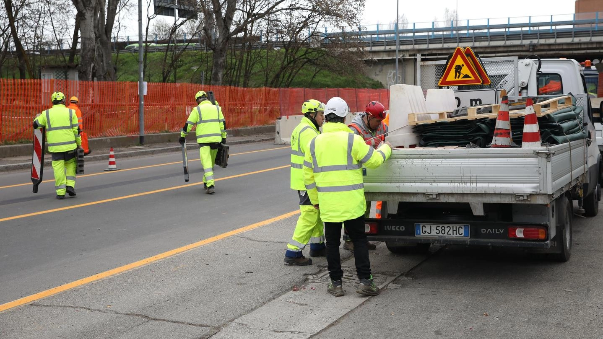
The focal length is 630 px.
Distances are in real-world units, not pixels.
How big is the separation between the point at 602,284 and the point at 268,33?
33869mm

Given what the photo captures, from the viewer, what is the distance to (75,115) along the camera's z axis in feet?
38.1

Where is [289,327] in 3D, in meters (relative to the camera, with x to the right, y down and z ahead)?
(-0.10, 1.21, 4.86)

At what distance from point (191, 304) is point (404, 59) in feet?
155

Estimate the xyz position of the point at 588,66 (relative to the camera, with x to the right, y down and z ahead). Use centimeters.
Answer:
(602, -216, 1322)

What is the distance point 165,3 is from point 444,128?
36358mm

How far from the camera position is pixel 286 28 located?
37500 millimetres

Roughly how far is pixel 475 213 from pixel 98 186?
29.7ft

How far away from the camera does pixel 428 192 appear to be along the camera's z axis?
5820 mm

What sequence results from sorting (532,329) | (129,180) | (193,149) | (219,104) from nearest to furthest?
1. (532,329)
2. (129,180)
3. (193,149)
4. (219,104)

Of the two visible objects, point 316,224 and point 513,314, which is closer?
point 513,314

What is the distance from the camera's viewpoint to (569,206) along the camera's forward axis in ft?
22.3

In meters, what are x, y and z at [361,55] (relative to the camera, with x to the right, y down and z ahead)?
(3.78, -7.18, 39.81)

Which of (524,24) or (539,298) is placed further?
(524,24)

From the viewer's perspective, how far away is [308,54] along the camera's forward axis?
41.2m

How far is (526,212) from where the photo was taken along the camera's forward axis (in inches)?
226

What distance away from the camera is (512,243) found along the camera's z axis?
223 inches

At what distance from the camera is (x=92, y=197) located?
1141 cm

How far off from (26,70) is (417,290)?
204ft

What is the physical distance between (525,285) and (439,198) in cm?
114

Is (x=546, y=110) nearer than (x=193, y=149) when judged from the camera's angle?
Yes

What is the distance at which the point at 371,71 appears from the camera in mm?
53094

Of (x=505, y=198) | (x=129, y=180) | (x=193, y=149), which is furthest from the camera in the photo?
(x=193, y=149)
